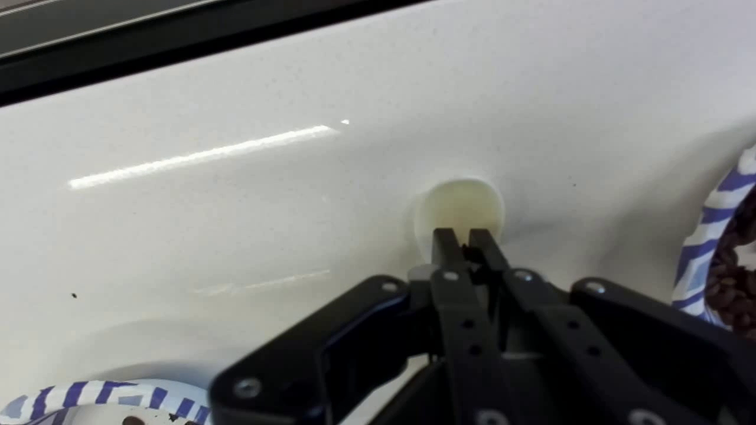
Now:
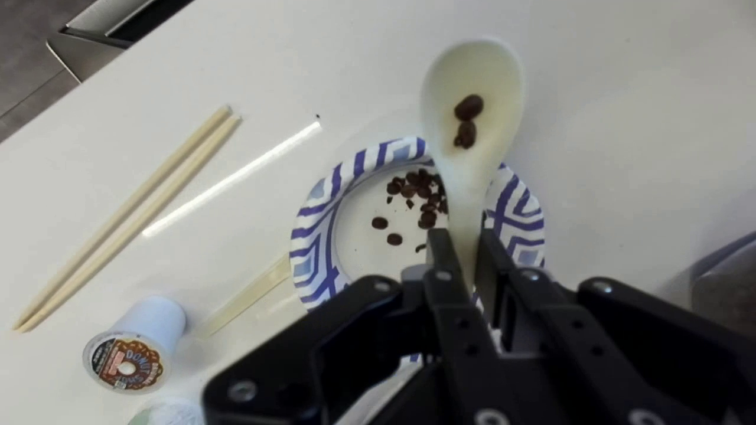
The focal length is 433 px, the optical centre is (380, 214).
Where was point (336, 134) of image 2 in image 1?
[95, 320]
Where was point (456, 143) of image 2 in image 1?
out of view
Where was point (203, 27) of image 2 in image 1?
out of view
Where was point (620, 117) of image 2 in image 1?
hidden
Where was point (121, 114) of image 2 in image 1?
out of view
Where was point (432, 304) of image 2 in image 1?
on the gripper
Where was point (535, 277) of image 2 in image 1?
on the gripper
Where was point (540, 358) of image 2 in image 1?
on the gripper
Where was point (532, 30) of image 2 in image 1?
hidden
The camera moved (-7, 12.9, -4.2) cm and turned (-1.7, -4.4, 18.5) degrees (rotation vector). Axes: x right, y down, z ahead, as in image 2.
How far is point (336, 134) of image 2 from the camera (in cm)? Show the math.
Same point in image 1: (95, 320)
Lens distortion: small
Corrected for the turn = (95, 320) rotated by (1.7, 4.4, -18.5) degrees = (185, 378)
Parallax in y = 378 - 134 = 244 px
Pixels from centre = 378 - 214 = 164 px
Depth = (focal length * move down - pixels from centre * move ahead) / parallax = (433 * 12.9 - 164 * (-4.2)) / 244 = (5585.7 - (-688.8)) / 244 = 6274.5 / 244 = 25.7 cm
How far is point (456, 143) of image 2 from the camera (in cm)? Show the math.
Same point in image 1: out of view, so can't triangulate
Depth ≈ 16.3 cm
